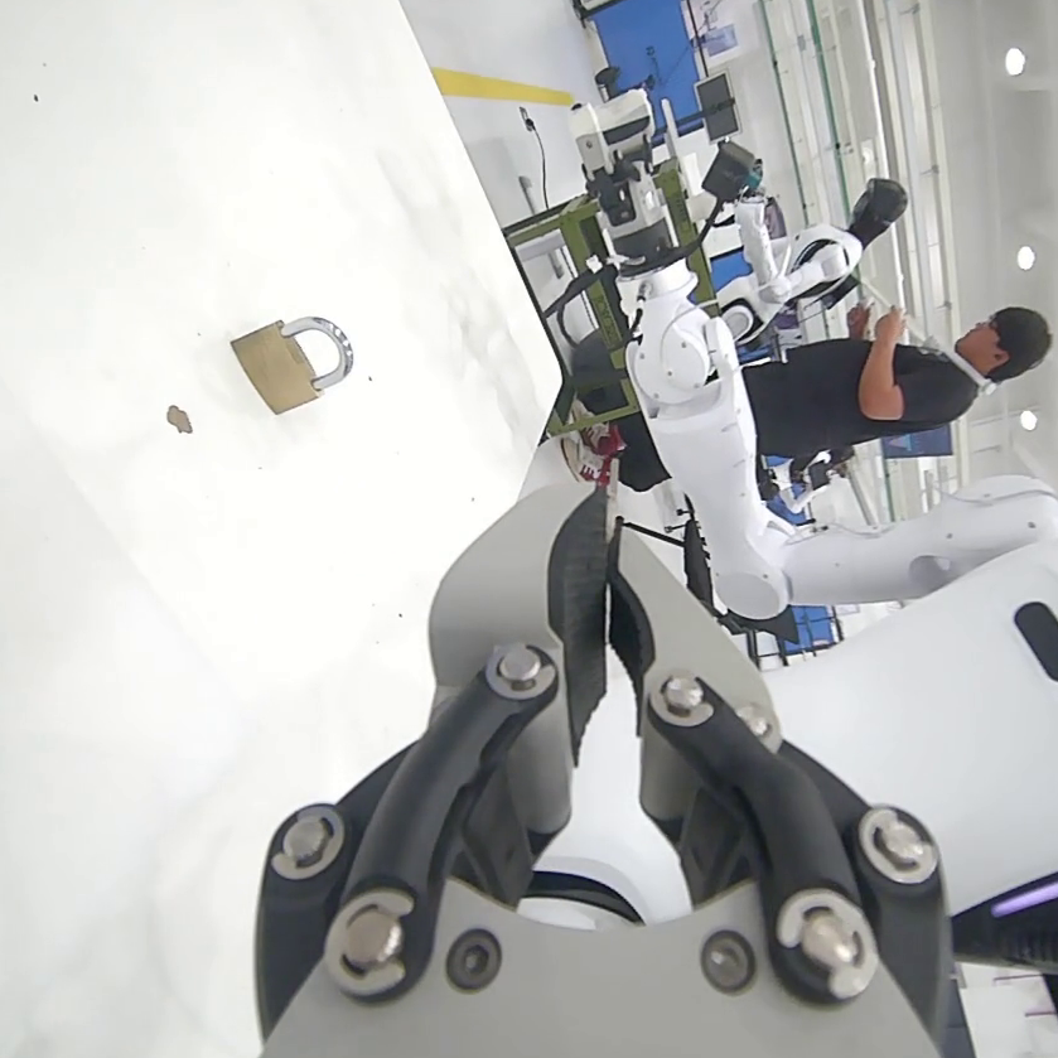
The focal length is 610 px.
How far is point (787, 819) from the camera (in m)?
0.072
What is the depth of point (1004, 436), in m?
5.579
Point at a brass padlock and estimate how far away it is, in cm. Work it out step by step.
Position in the image: (271, 357)
Edges: (280, 323), (316, 396)
Span in pixels = sqrt((316 - 280)^2 + (396 - 323)^2) = 81 px
Real span: about 4.1 cm
Depth = focal length * real span / span in pixels = 610 * 4.1 / 81 = 30.9 cm
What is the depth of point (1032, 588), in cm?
41.2
